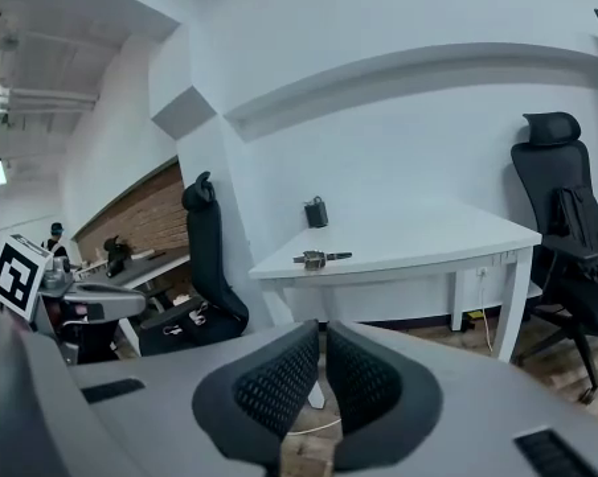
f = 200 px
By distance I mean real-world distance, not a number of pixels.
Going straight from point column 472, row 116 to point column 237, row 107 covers 1313 mm.
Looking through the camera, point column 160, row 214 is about 1782 mm away.
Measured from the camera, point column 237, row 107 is 988 mm away.
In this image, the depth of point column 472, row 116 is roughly 707 mm.
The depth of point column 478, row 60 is 576 mm.
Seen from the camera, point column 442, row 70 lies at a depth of 685 mm.
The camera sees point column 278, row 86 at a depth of 874 mm.
